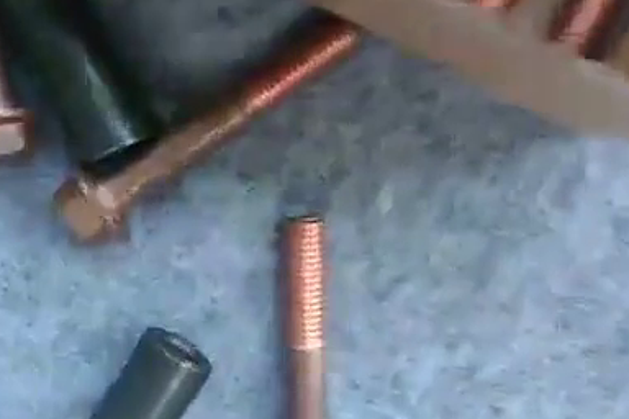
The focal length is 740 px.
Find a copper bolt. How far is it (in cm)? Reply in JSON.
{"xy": [92, 205], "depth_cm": 15.9}
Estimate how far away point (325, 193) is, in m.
0.17
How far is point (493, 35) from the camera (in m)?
0.11
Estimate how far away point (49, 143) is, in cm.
17.1
